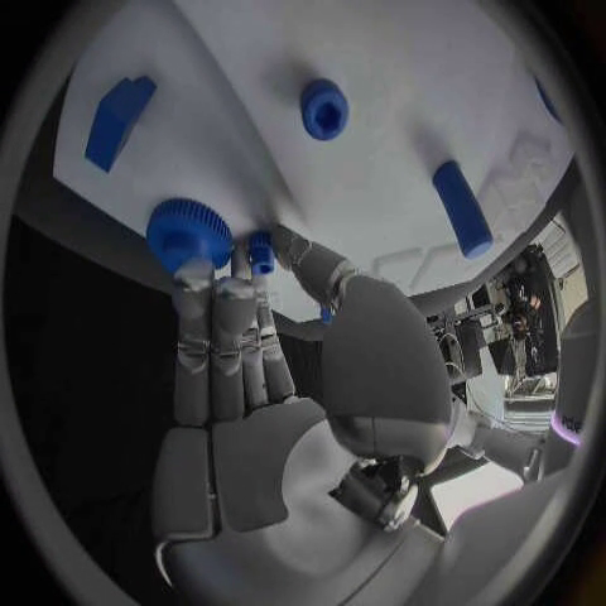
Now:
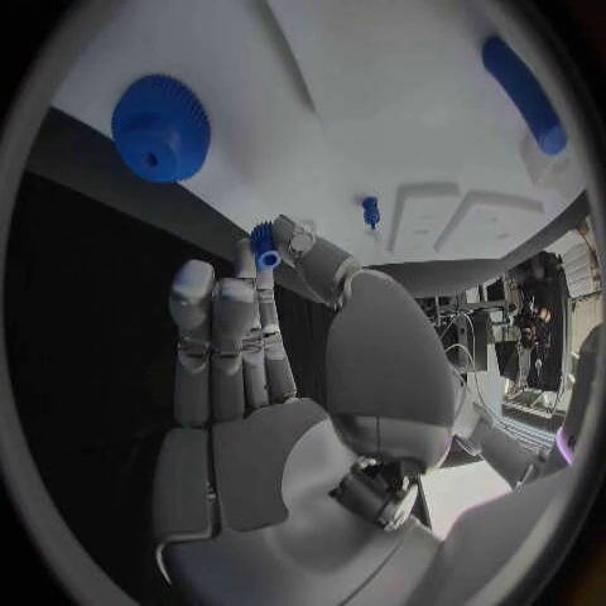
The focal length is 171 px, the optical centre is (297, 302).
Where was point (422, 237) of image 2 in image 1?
[397, 285]
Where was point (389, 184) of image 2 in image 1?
[366, 260]
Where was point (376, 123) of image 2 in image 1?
[354, 226]
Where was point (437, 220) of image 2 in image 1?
[408, 273]
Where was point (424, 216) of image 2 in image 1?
[397, 273]
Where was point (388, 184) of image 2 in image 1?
[365, 260]
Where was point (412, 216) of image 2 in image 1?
[386, 275]
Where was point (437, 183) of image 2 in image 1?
[404, 250]
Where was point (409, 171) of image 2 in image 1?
[381, 248]
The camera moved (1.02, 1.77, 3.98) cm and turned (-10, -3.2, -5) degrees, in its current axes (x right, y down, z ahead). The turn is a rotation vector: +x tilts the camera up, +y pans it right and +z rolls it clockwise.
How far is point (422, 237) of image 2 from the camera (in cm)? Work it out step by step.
In image 1: (397, 285)
Lens distortion: too large to triangulate
Depth by eye ~ 16.4 cm
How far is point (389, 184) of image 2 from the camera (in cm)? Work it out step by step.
In image 1: (366, 260)
Lens distortion: too large to triangulate
Depth by eye ~ 11.1 cm
